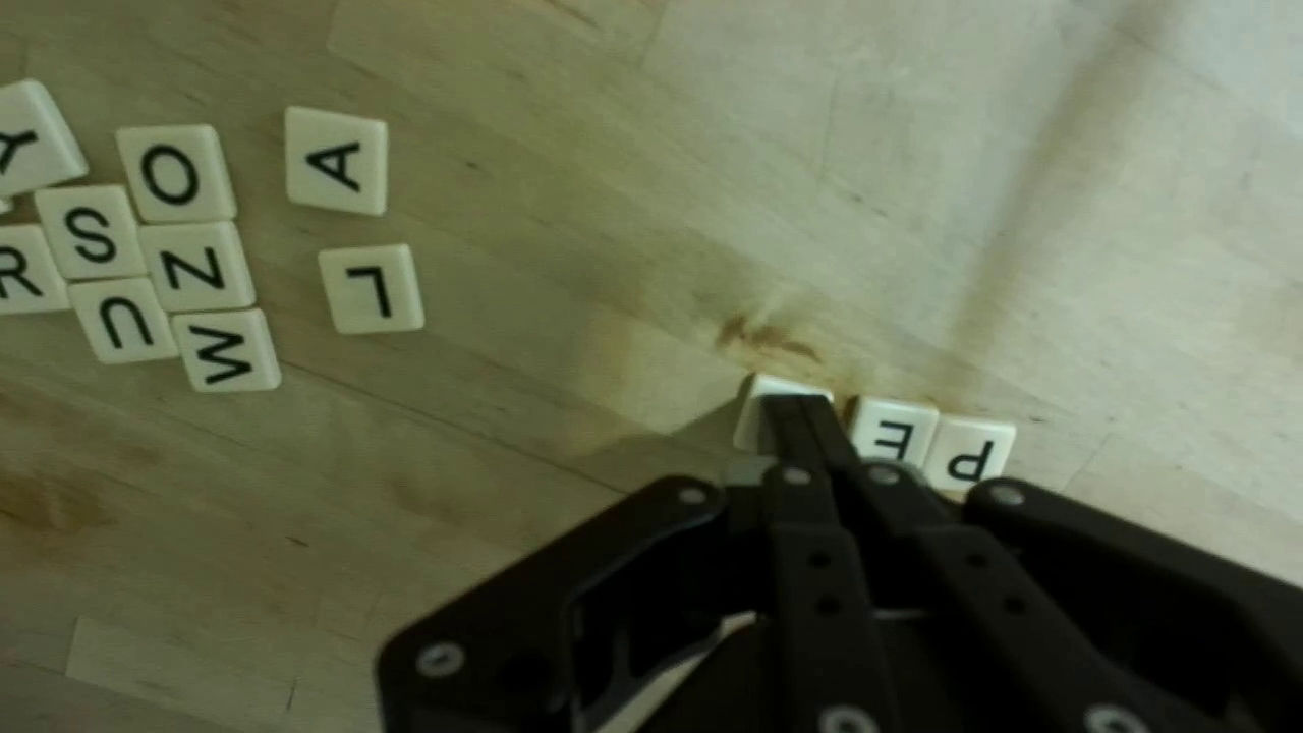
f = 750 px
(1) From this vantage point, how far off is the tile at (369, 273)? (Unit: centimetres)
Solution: 15.8
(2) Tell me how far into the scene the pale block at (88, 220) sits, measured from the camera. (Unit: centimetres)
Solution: 15.1
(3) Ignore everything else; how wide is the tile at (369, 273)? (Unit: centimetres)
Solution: 2.0
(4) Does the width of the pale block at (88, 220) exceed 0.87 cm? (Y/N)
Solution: Y
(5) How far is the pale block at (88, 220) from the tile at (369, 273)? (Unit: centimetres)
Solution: 5.5
